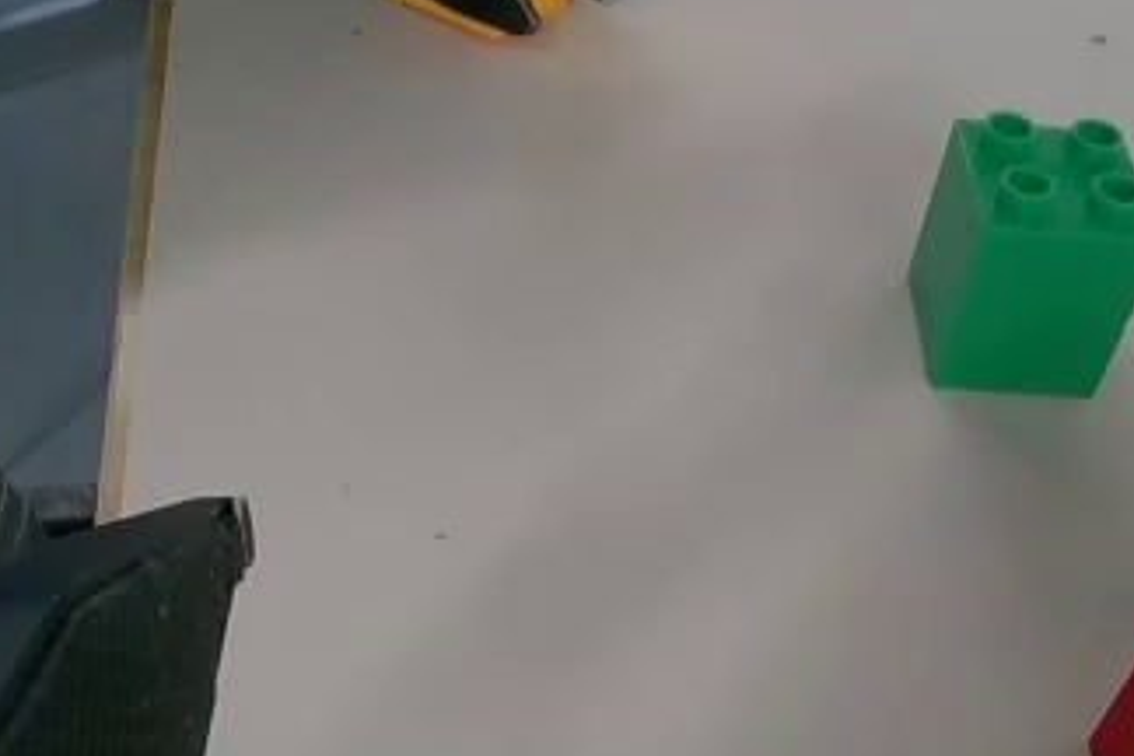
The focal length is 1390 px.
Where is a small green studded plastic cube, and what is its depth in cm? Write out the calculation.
Pixel: (1041, 236)
Edges: (1026, 389), (1045, 127)
Apparent span = sqrt((1045 - 1026)^2 + (389 - 127)^2) = 263 px
Actual span: about 4.7 cm
Depth = focal length * actual span / apparent span = 1390 * 4.7 / 263 = 24.8 cm
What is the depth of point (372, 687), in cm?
19.9
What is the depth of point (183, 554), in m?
0.087
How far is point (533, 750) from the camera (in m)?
0.195
